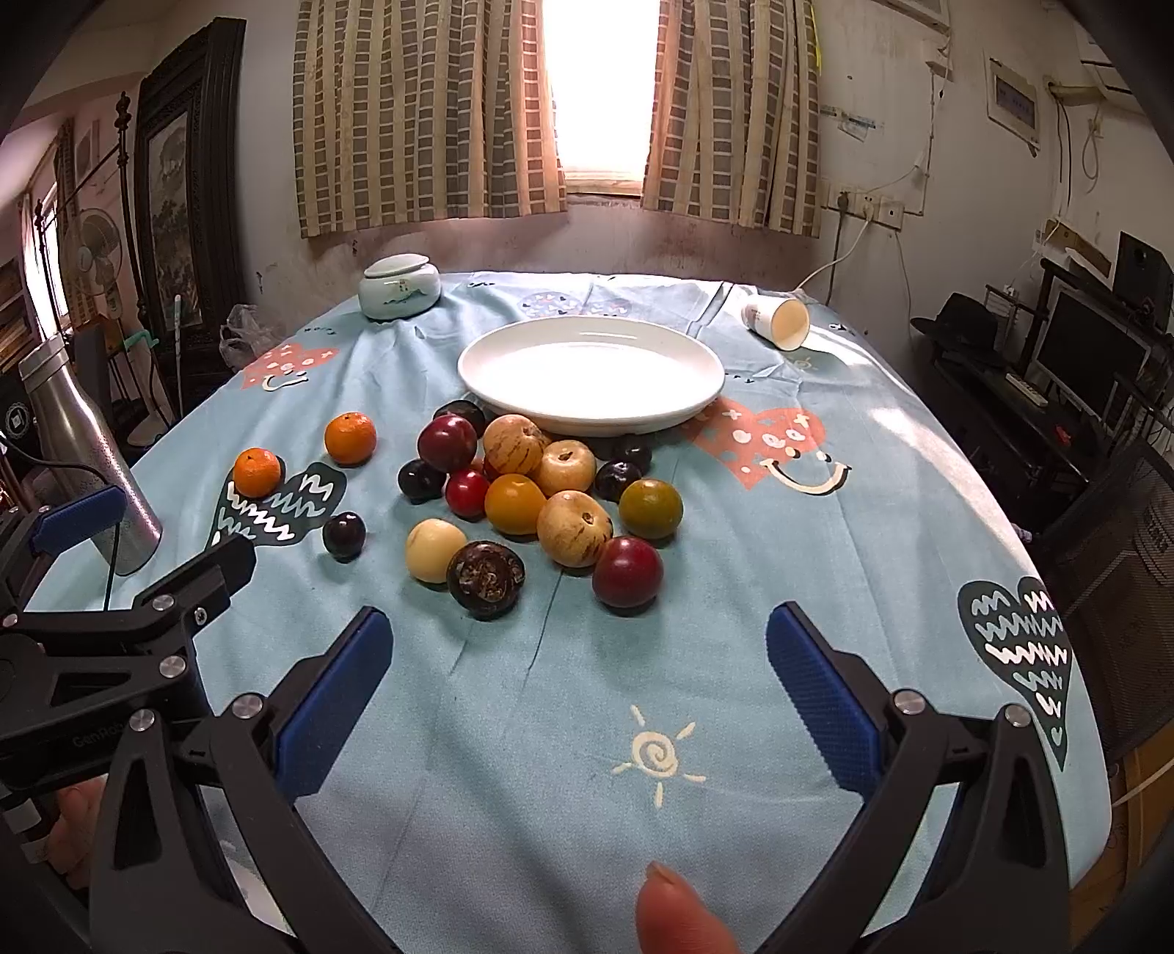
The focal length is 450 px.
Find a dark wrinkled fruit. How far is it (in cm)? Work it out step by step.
Pixel: (486, 574)
Edge pixels: (457, 553), (515, 602)
Apparent size = sqrt((515 - 457)**2 + (602 - 553)**2) = 76 px
Real size ~ 4.2 cm
Distance from the camera = focal length * real size / apparent size = 450 * 4.2 / 76 = 24.9 cm
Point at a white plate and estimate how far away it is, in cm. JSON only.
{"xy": [580, 376], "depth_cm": 45.3}
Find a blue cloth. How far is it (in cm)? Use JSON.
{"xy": [491, 809], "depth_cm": 15.3}
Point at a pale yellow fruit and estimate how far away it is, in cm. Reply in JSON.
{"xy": [434, 541], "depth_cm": 24.3}
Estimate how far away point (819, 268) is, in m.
1.063
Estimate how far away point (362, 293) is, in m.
0.614
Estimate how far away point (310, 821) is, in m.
0.133
